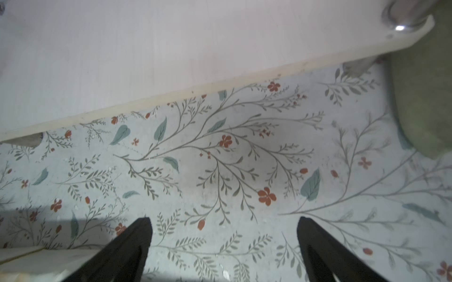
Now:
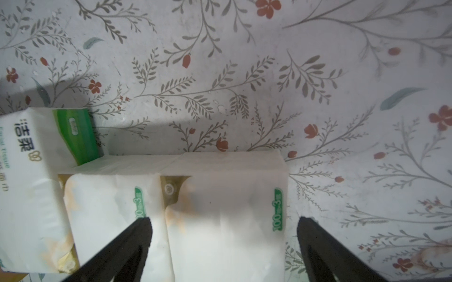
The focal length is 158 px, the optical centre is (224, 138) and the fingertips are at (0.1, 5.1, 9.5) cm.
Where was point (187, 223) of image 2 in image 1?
out of view
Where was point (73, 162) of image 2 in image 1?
out of view
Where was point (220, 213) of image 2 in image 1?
out of view
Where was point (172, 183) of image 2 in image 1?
out of view
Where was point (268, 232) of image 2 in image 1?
out of view
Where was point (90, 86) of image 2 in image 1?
[116, 228]
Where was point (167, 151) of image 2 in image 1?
out of view
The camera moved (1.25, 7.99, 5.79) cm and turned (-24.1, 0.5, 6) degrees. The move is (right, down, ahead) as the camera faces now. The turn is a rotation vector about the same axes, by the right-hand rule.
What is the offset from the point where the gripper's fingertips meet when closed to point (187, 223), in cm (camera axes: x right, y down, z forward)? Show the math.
Match in image 1: out of view, so can't triangulate
Depth ≈ 11.5 cm
Right of the camera ≈ -2.7 cm
Down from the camera ≈ 5.8 cm
From the fingertips = (right, down, depth) − fingertips = (-2.7, 5.8, 11.5) − (0.1, 5.1, 9.5) = (-2.8, 0.7, 2.0) cm
If I closed now, would that point be between the fingertips? maybe
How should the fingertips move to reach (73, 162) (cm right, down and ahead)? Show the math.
Match in image 1: out of view, so can't triangulate
Depth ≈ 14.9 cm
Right of the camera ≈ -14.2 cm
Down from the camera ≈ 2.1 cm
From the fingertips = (right, down, depth) − fingertips = (-14.2, 2.1, 14.9) − (0.1, 5.1, 9.5) = (-14.3, -3.0, 5.4) cm
If I closed now, would that point be between the fingertips? no
